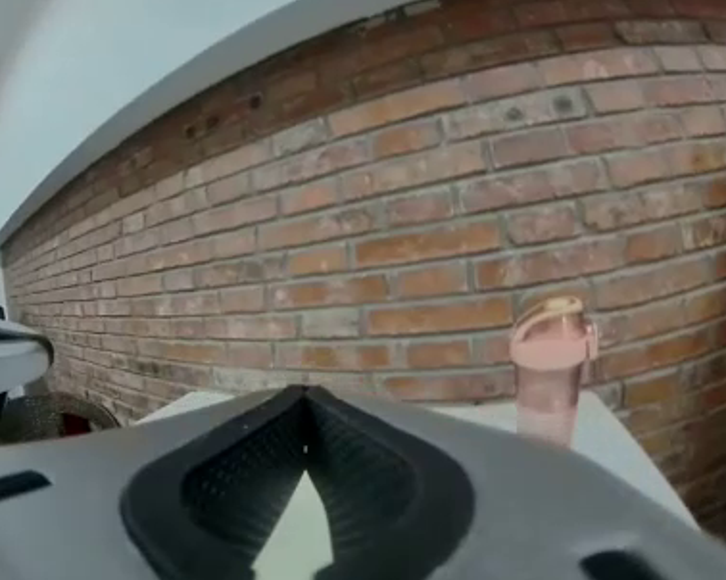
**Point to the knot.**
I'd need a view that shows the knot, and this one doesn't.

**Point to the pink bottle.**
(548, 369)

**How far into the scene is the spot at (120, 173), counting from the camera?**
0.608 meters

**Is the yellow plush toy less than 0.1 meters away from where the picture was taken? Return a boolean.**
The camera can't see the yellow plush toy from here.

